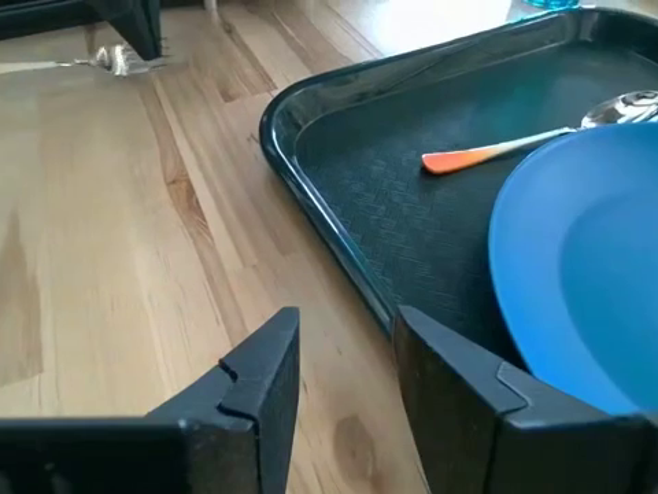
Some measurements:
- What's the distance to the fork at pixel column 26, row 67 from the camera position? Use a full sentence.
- The fork at pixel column 26, row 67 lies at roughly 37.7 centimeters from the camera.
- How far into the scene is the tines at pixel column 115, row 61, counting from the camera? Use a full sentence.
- The camera is separated from the tines at pixel column 115, row 61 by 38.3 centimeters.
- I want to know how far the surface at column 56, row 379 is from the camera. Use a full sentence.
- Relative to the camera, the surface at column 56, row 379 sits at a depth of 20.0 centimeters.
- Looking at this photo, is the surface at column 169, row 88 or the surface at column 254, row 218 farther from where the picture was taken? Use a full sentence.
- Between the surface at column 169, row 88 and the surface at column 254, row 218, the one lying at greater depth is the surface at column 169, row 88.
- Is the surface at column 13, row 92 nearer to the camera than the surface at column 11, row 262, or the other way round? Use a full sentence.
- The nearer to the camera, of the surface at column 11, row 262 and the surface at column 13, row 92, is the surface at column 11, row 262.
